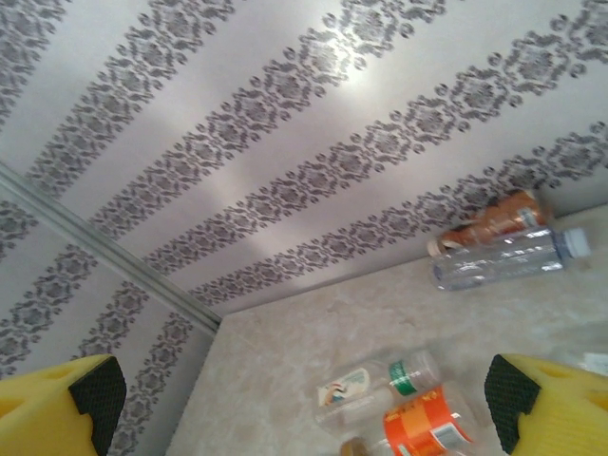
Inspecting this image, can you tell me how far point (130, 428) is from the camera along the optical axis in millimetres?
743

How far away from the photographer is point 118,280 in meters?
0.818

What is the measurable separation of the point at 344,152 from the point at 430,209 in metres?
0.156

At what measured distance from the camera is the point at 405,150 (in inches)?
19.29

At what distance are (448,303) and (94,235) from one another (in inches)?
27.78

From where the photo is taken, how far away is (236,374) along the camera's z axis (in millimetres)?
733

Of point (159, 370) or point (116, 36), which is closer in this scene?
point (116, 36)

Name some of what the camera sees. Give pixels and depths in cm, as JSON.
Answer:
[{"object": "patterned wall", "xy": [285, 142], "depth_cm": 52.5}]

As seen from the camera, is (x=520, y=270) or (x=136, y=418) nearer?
(x=520, y=270)

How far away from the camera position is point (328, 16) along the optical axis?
39.6 cm

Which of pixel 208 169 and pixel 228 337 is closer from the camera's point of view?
pixel 208 169

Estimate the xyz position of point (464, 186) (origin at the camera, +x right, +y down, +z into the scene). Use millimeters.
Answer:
(218, -62, 508)

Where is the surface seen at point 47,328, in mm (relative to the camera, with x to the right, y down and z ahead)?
(-479, 180, 692)

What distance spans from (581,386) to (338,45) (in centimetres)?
41.7

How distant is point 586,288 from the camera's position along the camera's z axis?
40.7 centimetres

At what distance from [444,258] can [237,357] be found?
18.43 inches

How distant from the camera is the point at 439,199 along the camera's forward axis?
0.532 metres

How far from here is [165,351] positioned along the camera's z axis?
849mm
